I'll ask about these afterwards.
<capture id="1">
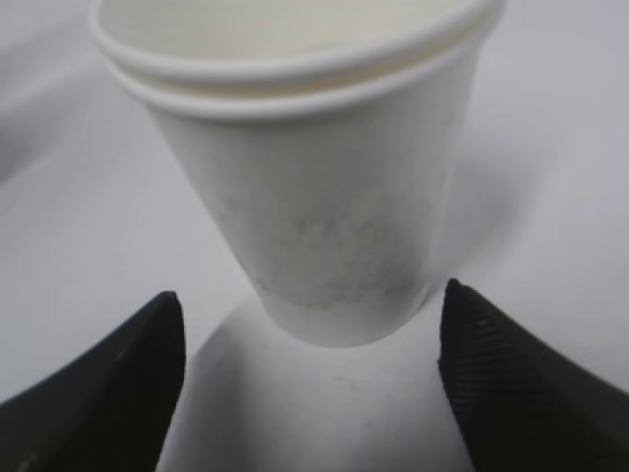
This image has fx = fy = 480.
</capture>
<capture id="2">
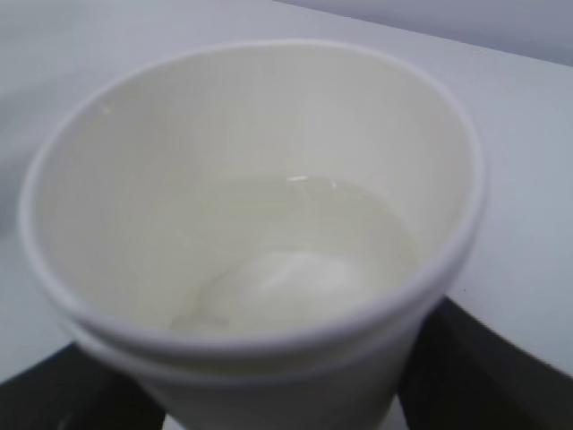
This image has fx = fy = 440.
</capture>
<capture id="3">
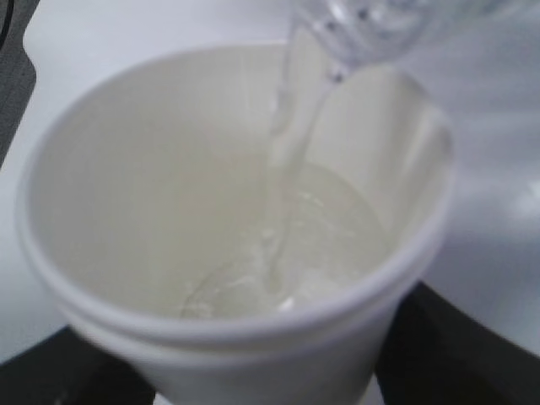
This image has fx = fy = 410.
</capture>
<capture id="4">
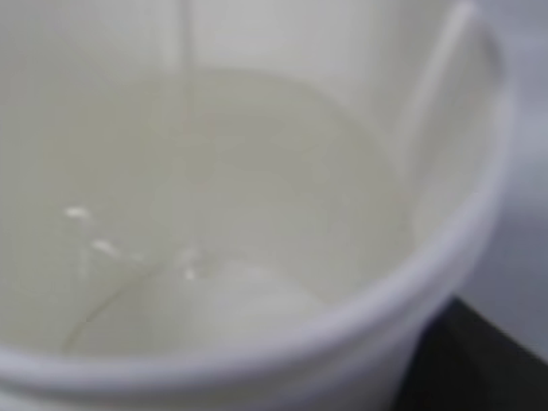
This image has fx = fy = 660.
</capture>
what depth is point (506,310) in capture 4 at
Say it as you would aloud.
sixteen centimetres

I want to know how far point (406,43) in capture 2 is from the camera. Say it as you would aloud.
thirty-five centimetres

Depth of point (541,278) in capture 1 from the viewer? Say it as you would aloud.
fourteen centimetres

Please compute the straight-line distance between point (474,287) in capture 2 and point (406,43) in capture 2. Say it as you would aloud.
twenty-four centimetres

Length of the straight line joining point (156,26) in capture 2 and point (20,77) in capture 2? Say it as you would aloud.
thirteen centimetres

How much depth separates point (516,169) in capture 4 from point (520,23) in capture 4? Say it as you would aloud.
three centimetres

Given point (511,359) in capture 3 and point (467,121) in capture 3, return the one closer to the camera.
point (511,359) in capture 3

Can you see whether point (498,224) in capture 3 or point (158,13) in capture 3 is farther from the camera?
point (158,13) in capture 3

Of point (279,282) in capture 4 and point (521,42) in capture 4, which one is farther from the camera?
point (521,42) in capture 4

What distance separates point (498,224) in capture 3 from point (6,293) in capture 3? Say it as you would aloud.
twenty-one centimetres

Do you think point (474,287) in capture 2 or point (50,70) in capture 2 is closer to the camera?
point (474,287) in capture 2

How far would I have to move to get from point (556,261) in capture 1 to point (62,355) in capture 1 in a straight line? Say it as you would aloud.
fifteen centimetres

